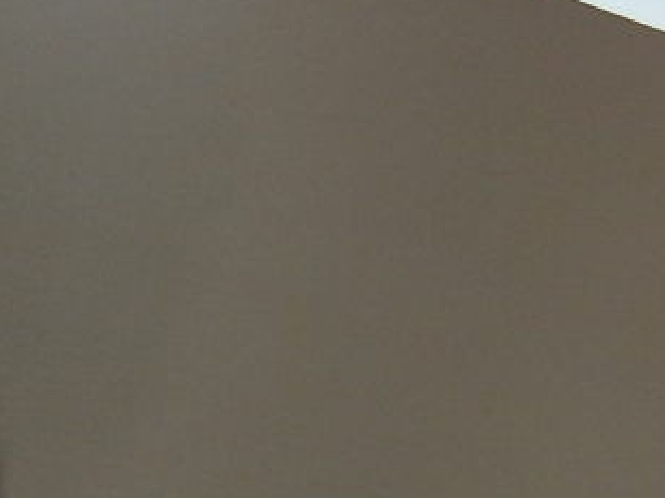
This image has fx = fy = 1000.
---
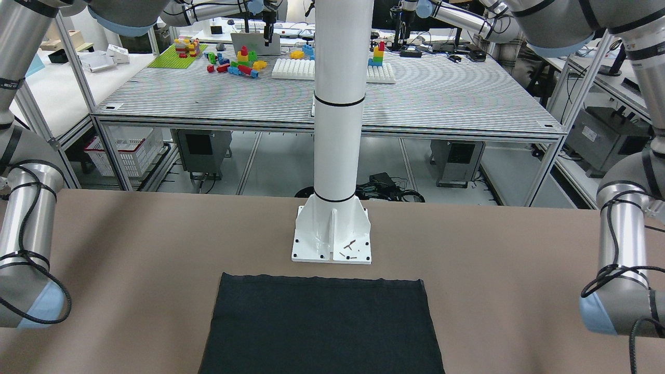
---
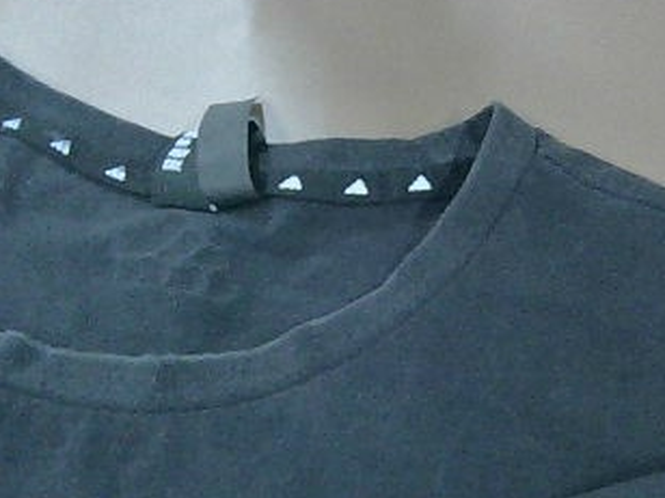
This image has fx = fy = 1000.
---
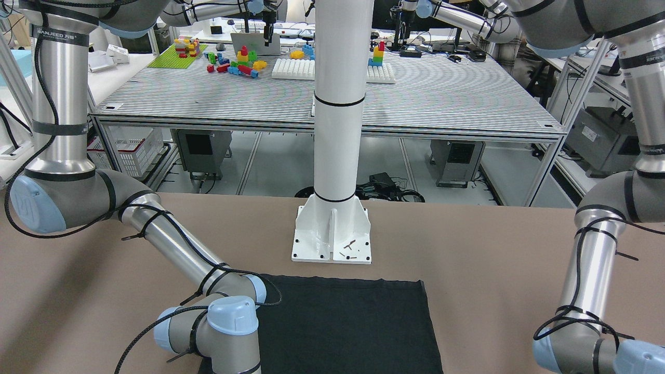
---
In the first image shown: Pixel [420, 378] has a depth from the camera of 349 millimeters.
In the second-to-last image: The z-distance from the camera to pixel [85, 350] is 283 millimeters.
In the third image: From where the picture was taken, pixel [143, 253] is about 302 millimeters away.
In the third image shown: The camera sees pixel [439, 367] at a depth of 268 millimeters.
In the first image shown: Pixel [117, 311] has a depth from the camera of 353 millimeters.
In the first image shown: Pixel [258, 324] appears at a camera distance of 355 millimeters.
